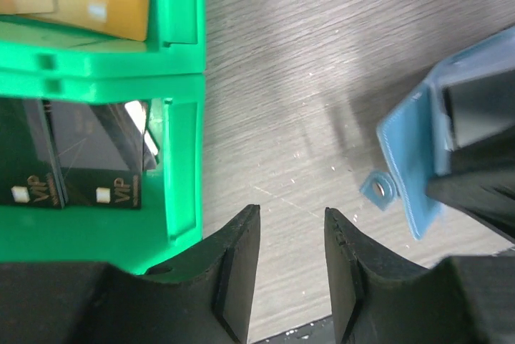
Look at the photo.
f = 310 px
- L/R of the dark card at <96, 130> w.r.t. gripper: Left.
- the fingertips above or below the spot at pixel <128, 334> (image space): Above.
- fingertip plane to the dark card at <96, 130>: 7.1 centimeters.
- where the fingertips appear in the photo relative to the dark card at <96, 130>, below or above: Below.
